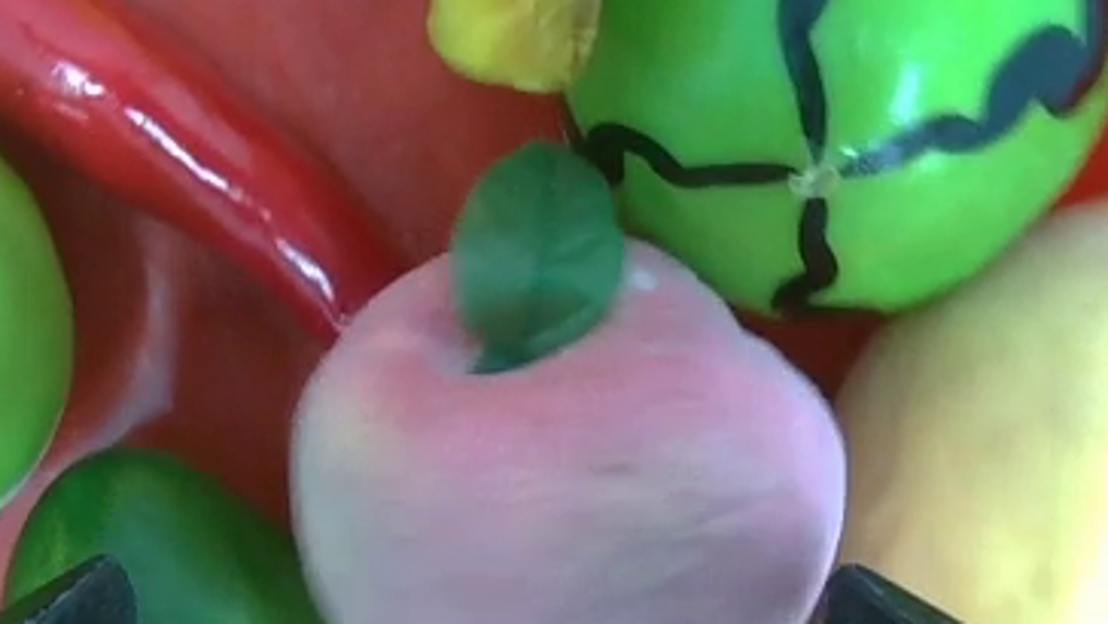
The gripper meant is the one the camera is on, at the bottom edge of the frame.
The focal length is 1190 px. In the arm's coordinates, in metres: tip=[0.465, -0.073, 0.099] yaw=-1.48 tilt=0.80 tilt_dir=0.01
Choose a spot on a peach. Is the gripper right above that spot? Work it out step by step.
Peach: pixel (570, 546)
Going straight down, the gripper lands at: (477, 595)
Gap right in the picture: about 0.012 m
Gap up in the picture: about 0.007 m
Picture right, in the arm's axes = (cos(yaw), sin(yaw)) = (cos(-1.48), sin(-1.48)) = (0.091, -0.996)
Picture up, in the arm's axes = (-sin(yaw), cos(yaw)) = (0.996, 0.091)
Move = gap right * picture right + gap up * picture up = 0.012 * (0.091, -0.996) + 0.007 * (0.996, 0.091) = (0.008, -0.011) m
New position = tip + move = (0.465, -0.073) + (0.008, -0.011) = (0.473, -0.084) m
Distance to move = sqrt(0.008^2 + (-0.011)^2) = 0.014 m
Lined up (within 0.02 m)? 0.014 < 0.02, so yes
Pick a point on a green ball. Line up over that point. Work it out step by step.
Green ball: pixel (847, 80)
Going straight down, the gripper lands at: (477, 595)
Gap right in the picture: about 0.045 m
Gap up in the picture: about 0.064 m
Picture right, in the arm's axes = (cos(yaw), sin(yaw)) = (cos(-1.48), sin(-1.48)) = (0.091, -0.996)
Picture up, in the arm's axes = (-sin(yaw), cos(yaw)) = (0.996, 0.091)
Move = gap right * picture right + gap up * picture up = 0.045 * (0.091, -0.996) + 0.064 * (0.996, 0.091) = (0.068, -0.039) m
New position = tip + move = (0.465, -0.073) + (0.068, -0.039) = (0.533, -0.112) m
Distance to move = sqrt(0.068^2 + (-0.039)^2) = 0.078 m
Lined up before moving (within 0.02 m)? 0.078 >= 0.02, so no
